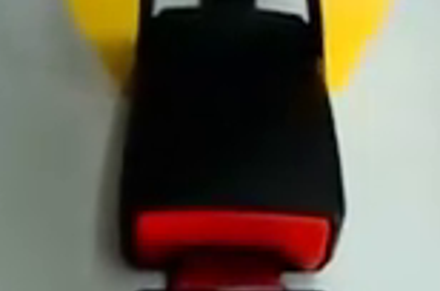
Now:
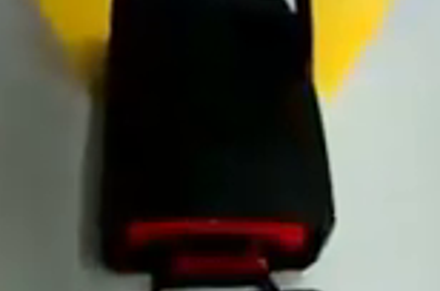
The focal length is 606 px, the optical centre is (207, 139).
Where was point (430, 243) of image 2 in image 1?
out of view
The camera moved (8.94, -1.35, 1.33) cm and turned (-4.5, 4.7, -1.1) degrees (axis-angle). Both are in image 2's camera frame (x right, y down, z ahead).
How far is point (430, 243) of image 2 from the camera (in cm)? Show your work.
In image 1: out of view, so can't triangulate
Depth ≈ 15.2 cm
